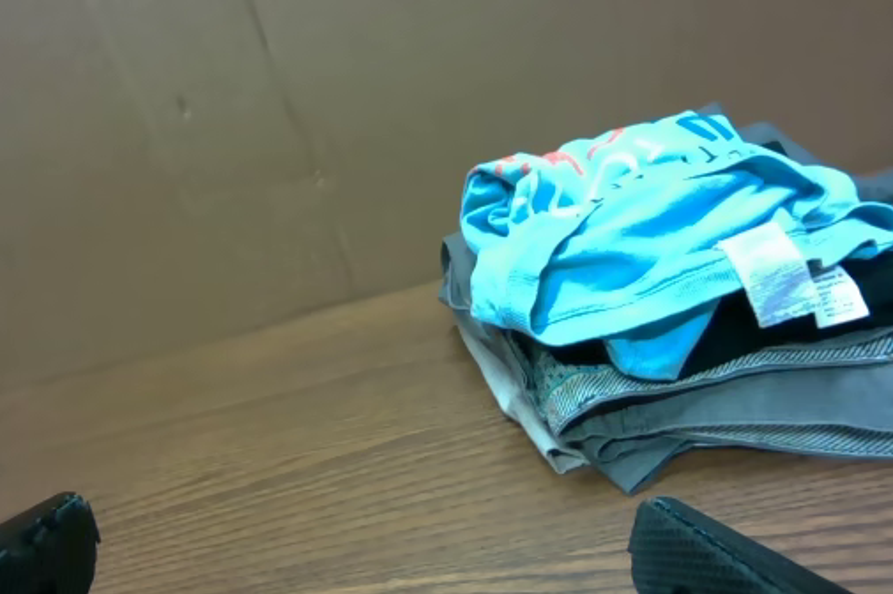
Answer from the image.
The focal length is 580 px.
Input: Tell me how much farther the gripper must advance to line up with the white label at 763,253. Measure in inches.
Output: 7.2 inches
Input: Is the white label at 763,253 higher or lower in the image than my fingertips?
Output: higher
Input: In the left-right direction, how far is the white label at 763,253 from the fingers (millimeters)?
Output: 185 millimeters to the right
